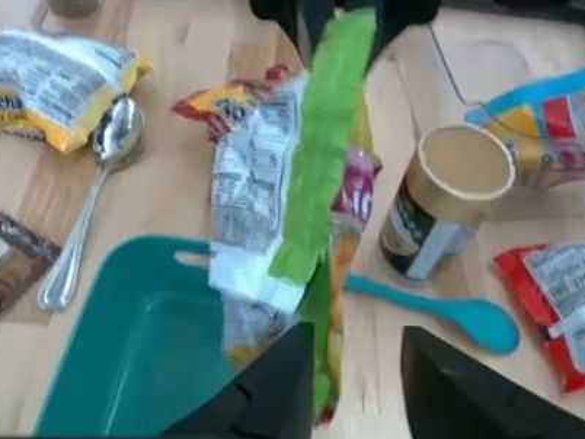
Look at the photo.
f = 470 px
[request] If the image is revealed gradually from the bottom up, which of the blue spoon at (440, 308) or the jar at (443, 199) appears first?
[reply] The blue spoon.
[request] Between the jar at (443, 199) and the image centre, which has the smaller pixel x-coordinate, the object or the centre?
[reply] The centre.
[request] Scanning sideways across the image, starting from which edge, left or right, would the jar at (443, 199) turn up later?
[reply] Left.
